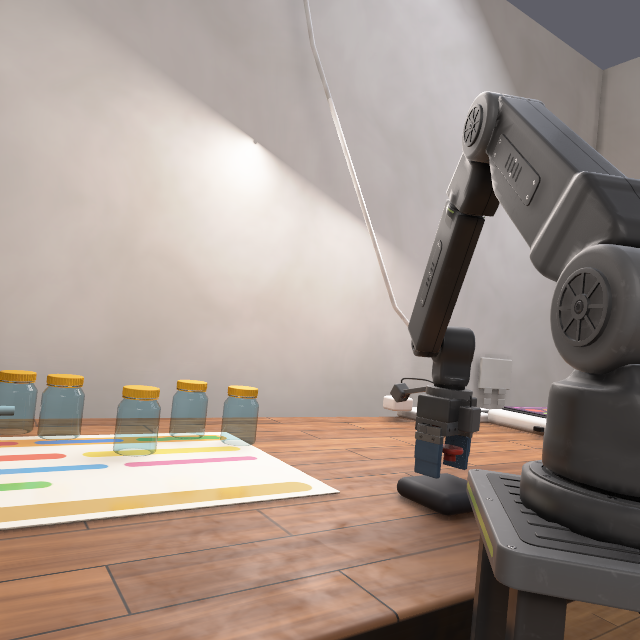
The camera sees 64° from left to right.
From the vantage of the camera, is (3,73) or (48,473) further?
(3,73)

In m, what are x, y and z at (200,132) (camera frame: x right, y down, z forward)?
(-0.358, -0.562, 1.533)

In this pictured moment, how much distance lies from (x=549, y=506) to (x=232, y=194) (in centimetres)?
143.3

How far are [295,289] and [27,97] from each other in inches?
35.95

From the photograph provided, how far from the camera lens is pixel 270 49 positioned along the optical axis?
1.655m

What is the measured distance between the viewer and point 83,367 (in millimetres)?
1373

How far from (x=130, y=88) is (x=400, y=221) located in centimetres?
104.9

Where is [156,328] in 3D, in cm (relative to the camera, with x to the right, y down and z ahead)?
(-47.2, 2.5, 147.9)

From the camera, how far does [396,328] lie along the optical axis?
1998mm

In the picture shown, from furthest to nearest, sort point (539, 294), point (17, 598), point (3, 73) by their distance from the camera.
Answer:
point (539, 294)
point (3, 73)
point (17, 598)

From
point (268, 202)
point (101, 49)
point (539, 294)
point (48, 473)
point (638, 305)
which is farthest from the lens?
point (539, 294)

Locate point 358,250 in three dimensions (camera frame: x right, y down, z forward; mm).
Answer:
(142, -256, 1881)

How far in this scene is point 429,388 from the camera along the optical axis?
2.551ft

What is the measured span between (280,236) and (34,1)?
0.886 meters

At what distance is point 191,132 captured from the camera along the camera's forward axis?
151.8 centimetres

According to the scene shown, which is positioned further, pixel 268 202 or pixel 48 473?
pixel 268 202

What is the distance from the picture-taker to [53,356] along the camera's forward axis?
52.45 inches

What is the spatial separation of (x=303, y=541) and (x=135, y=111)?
4.226 ft

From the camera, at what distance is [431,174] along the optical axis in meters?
2.078

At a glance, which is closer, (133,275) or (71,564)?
(71,564)

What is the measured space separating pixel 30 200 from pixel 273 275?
28.22 inches

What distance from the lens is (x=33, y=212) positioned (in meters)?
1.297

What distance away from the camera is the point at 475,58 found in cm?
220.4
